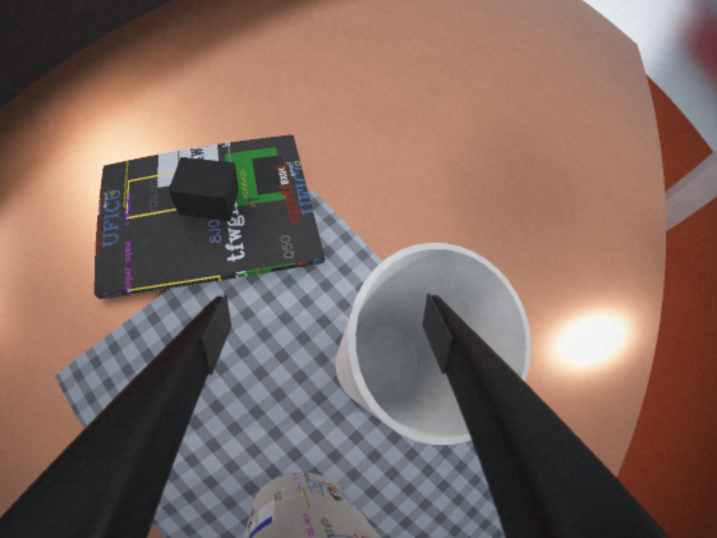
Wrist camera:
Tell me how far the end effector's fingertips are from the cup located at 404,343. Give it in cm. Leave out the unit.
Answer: 12.2
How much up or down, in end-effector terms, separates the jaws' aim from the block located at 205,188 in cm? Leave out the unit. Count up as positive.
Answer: 2.7
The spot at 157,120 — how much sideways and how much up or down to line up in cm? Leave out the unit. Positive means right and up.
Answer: [-16.2, 7.6]
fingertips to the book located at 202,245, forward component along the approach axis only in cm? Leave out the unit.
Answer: 10.7
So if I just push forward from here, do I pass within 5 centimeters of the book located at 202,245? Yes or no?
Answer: no
